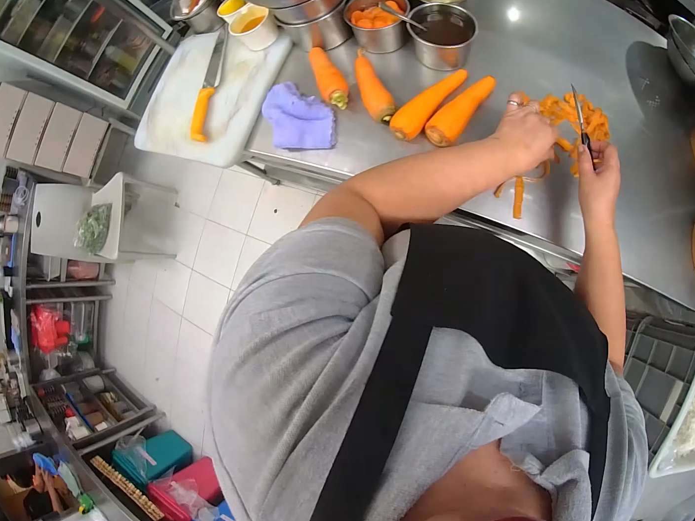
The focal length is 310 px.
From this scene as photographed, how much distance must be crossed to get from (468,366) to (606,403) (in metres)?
0.141

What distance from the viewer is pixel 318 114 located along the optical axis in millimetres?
488

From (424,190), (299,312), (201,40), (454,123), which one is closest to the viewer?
(299,312)

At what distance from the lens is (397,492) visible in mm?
105

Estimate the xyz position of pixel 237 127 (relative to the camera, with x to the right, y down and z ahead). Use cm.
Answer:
(-22.5, -26.3, 54.0)

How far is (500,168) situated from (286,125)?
14.34 inches

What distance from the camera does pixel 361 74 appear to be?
0.470 meters

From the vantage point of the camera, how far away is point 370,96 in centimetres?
45.5

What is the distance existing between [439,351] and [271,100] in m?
0.540

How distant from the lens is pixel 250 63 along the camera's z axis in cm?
53.8

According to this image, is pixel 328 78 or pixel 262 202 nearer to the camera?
pixel 328 78

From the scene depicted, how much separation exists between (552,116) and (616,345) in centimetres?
39.8

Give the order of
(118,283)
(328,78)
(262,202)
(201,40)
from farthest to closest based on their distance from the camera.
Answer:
(118,283), (262,202), (201,40), (328,78)

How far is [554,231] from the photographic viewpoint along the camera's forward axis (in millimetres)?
423

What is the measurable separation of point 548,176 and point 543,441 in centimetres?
44.0

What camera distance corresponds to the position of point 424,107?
0.443 meters

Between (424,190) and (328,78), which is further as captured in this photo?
(328,78)

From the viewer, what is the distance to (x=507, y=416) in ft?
0.423

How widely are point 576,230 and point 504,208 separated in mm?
144

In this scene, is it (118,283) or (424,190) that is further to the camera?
(118,283)

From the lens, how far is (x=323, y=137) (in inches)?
19.66

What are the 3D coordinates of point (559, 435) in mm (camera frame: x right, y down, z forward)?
(137, 118, 139)

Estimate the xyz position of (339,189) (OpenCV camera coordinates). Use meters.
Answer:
(-0.009, -0.077, 0.322)
